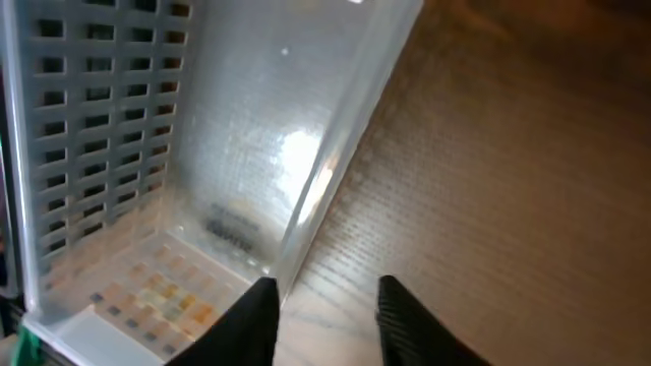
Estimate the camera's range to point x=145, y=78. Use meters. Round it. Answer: approximately 0.16 meters
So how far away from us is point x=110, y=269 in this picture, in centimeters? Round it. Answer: approximately 20 centimeters
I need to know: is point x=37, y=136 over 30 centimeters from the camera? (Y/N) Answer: N
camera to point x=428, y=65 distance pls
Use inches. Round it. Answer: approximately 6 inches
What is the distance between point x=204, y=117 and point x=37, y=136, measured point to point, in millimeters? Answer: approximately 81 millimeters
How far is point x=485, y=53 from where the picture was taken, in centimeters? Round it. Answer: approximately 14 centimeters
